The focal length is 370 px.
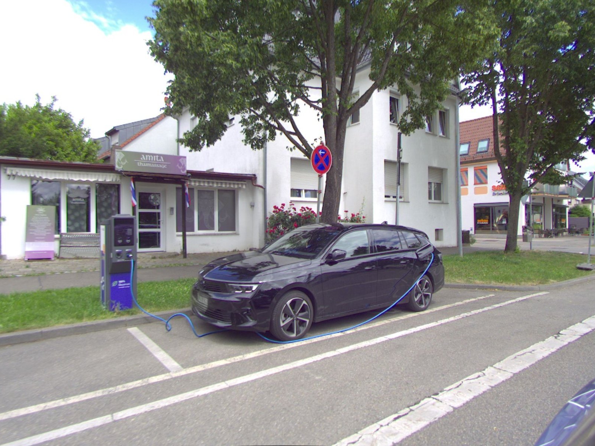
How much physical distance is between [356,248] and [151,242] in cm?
819

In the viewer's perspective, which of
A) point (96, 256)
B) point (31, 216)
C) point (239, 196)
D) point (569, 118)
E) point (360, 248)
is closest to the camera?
point (360, 248)

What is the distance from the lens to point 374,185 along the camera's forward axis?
50.4ft

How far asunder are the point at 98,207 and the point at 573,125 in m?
18.0

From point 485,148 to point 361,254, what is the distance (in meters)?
34.2

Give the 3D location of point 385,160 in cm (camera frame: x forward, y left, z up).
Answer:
(1585, -372, 259)

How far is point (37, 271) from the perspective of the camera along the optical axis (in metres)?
8.28

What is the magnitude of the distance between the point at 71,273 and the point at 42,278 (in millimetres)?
640

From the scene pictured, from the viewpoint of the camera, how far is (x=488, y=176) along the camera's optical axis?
34.1 meters

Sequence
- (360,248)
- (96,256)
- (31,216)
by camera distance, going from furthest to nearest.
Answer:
(96,256) > (31,216) > (360,248)

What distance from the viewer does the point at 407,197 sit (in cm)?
1705

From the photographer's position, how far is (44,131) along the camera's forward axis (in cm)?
1722

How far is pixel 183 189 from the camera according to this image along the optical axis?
11536 mm

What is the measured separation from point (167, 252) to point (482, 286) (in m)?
9.00

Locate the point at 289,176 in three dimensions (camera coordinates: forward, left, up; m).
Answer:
(14.78, 0.33, 1.79)

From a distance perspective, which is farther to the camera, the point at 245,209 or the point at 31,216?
the point at 245,209

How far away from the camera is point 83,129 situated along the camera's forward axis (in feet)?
67.7

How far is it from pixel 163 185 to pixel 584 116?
16.2 meters

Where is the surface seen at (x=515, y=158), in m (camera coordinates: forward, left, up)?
(17.59, -10.14, 2.89)

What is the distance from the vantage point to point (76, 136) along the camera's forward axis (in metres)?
19.3

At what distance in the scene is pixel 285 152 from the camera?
14694 millimetres

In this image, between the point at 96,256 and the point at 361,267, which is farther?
the point at 96,256

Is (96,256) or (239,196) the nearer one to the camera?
(96,256)
